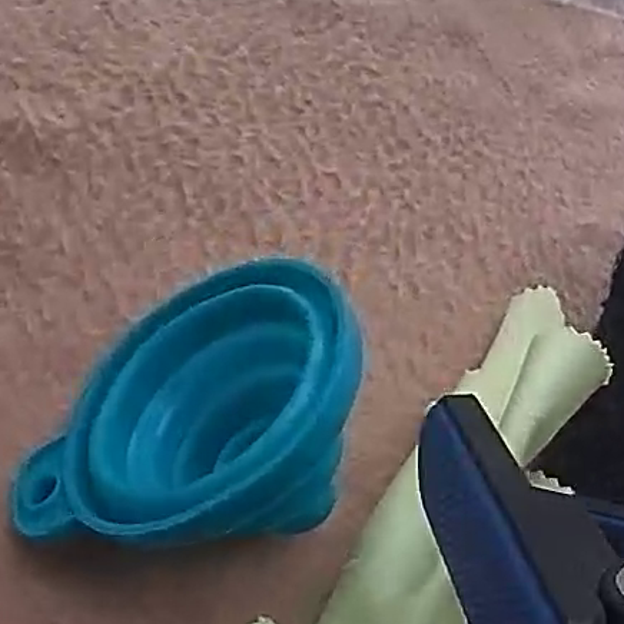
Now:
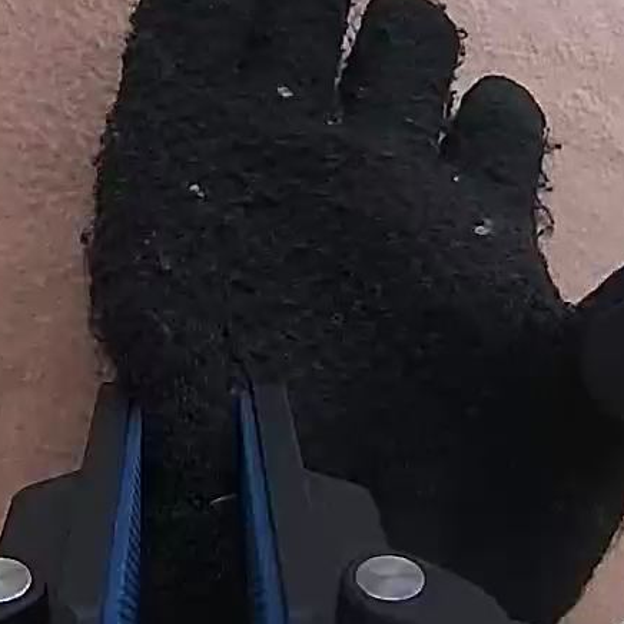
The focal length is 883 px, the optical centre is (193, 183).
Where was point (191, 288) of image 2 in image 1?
out of view
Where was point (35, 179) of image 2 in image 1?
hidden
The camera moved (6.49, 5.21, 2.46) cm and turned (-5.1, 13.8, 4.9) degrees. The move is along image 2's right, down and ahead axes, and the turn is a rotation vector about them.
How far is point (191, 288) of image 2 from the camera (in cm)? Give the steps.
In image 1: out of view, so can't triangulate
Depth by eye ≈ 13.9 cm
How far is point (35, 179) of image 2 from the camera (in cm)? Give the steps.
In image 1: hidden, so can't triangulate
Depth by eye ≈ 19.1 cm
